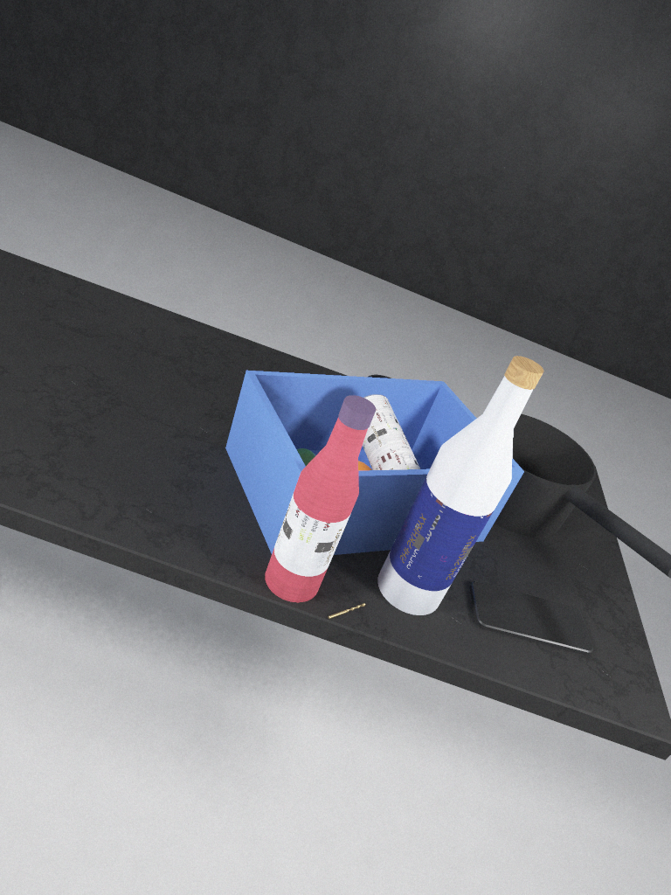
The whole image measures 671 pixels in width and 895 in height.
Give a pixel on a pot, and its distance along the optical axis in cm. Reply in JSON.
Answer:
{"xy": [555, 501], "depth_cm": 88.5}

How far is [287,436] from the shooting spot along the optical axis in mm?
721

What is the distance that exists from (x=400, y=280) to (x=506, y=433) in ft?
11.59

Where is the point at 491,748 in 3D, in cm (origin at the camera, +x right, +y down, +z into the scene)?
(36.9, 71.3, 158.2)

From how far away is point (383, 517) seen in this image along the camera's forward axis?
76.5cm

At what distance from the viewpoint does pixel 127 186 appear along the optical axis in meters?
3.98

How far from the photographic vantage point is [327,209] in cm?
393.1

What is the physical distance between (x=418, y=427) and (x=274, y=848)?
2.832ft

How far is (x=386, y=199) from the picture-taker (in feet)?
12.50

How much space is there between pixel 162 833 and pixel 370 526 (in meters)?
0.84

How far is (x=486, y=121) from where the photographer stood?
3.48m

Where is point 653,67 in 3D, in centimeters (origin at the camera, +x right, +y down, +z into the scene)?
(151.1, -180.6, 317.9)

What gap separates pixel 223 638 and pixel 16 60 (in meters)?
4.06

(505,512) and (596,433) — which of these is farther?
(596,433)

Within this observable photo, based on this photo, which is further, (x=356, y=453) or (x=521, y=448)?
(x=521, y=448)

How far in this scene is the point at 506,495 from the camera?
2.735 feet

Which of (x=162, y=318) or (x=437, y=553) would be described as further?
(x=162, y=318)

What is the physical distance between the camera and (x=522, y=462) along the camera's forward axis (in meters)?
1.04
